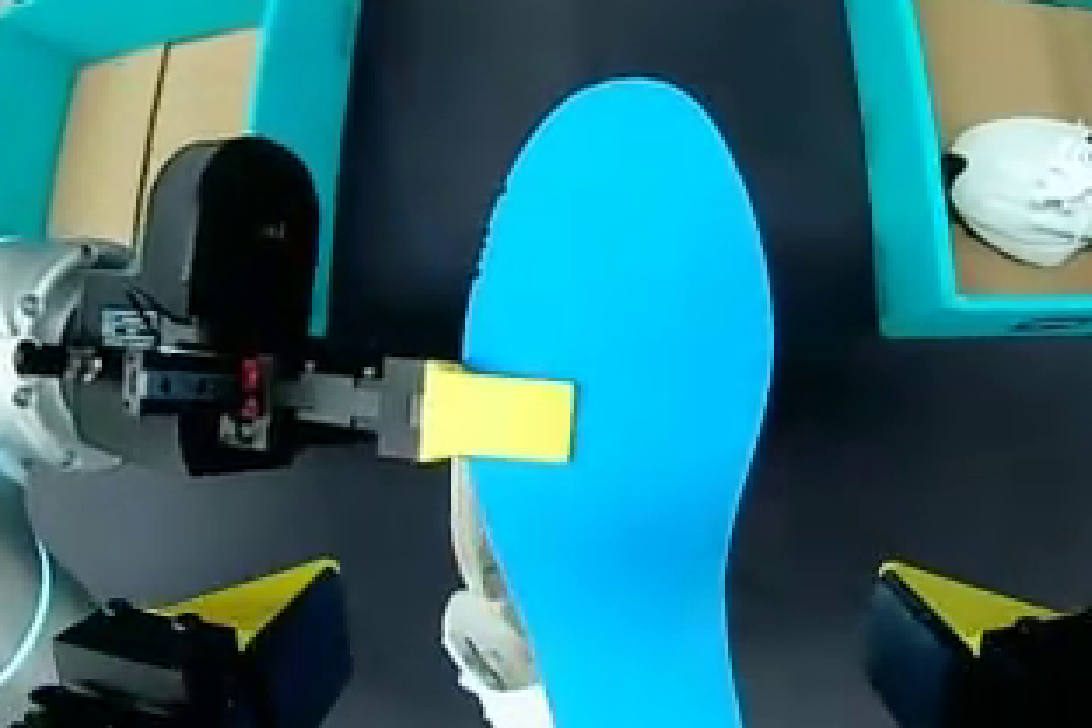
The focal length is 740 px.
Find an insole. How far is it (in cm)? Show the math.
Location: (621, 288)
Edge pixels: (474, 481), (743, 481)
Size in the image = 743 - 474 = 269 px
Actual size: about 7.6 cm
Depth = focal length * actual size / size in the image = 740 * 7.6 / 269 = 20.9 cm
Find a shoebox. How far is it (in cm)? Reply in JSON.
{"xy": [995, 5], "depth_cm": 52.9}
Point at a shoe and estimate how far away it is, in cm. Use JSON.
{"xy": [1048, 190], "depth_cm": 42.0}
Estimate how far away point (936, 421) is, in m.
0.494
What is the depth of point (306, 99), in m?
0.493
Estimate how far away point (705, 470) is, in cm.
19.4
